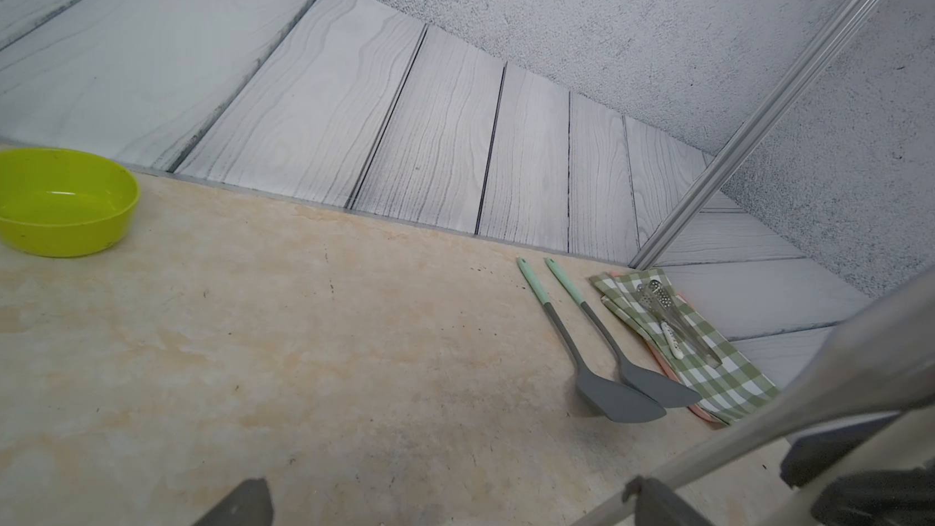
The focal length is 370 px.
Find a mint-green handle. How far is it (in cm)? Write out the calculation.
Pixel: (555, 268)
Endpoints: (547, 257), (582, 303)
Size in pixels = √((582 - 547)² + (303 - 257)²) = 58 px
Actual size ≈ 9.7 cm
Distance from the camera = focal length × actual size / size in pixels = 370 × 9.7 / 58 = 61.9 cm
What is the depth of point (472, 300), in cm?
51.7
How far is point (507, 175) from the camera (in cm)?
62.2
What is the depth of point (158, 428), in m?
0.266
